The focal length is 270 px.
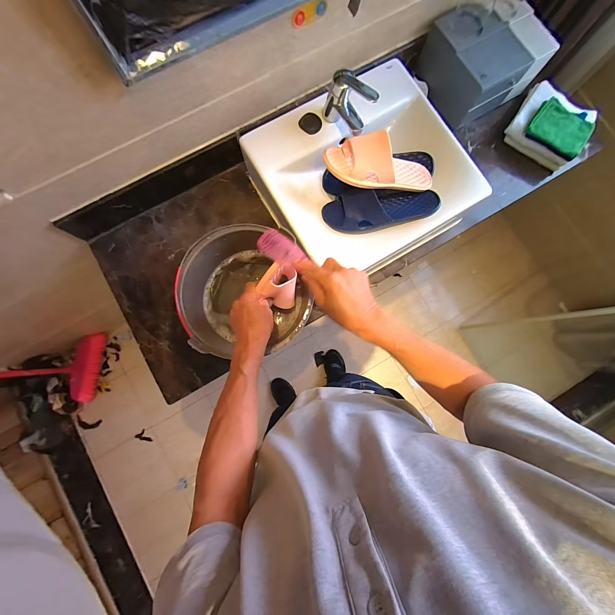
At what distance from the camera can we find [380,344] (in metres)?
0.413

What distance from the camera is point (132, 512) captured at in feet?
4.219

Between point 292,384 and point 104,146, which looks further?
point 292,384

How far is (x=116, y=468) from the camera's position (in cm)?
135.1

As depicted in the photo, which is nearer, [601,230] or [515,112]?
[515,112]

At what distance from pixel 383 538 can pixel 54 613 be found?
1.466 meters

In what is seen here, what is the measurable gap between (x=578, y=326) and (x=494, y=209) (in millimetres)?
991

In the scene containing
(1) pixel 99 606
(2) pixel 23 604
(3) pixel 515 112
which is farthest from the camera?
(1) pixel 99 606

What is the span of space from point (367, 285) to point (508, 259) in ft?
4.173

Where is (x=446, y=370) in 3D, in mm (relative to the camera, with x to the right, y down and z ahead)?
(199, 91, 391)

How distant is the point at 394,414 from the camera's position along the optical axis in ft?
1.335

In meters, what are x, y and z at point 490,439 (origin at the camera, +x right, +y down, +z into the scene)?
(0.201, 0.145, 0.298)

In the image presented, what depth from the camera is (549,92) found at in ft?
2.226

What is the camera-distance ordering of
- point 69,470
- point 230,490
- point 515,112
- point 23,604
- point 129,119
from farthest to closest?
point 69,470, point 23,604, point 515,112, point 129,119, point 230,490

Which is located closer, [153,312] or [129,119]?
[129,119]

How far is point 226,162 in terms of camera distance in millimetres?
747

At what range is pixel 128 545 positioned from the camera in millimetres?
1247

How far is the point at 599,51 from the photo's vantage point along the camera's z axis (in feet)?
2.334

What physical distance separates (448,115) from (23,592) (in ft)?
6.516

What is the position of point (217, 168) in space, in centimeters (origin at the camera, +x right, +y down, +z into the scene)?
(-24.6, -38.3, 74.7)

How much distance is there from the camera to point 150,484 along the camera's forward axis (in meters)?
1.304

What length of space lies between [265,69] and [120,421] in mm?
1629

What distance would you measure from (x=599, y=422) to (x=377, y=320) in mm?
1437
